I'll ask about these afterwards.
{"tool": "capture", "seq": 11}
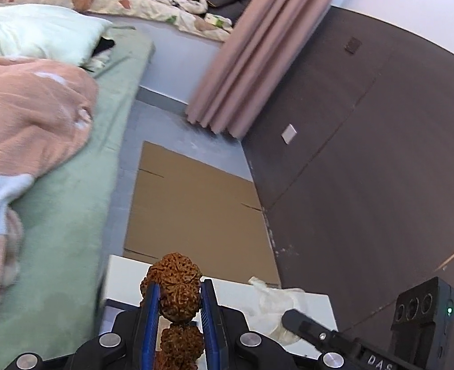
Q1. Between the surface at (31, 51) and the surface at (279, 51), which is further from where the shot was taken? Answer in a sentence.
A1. That would be the surface at (279, 51).

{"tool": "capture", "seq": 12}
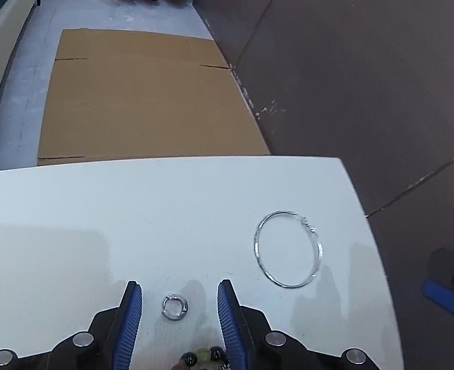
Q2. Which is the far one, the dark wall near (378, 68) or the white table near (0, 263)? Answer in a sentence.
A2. The dark wall is further away.

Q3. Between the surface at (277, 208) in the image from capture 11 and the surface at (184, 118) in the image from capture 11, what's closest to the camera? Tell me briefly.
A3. Closer: the surface at (277, 208) in the image from capture 11

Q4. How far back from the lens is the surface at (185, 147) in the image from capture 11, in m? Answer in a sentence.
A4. Its depth is about 1.55 meters.

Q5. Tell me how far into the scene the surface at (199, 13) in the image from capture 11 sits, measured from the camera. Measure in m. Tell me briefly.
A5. Approximately 1.50 meters.

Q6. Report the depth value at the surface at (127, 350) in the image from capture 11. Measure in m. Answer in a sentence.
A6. It's roughly 0.07 meters from the lens.

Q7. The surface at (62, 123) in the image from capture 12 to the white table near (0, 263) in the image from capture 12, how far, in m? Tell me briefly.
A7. Best guess: 0.68 meters.

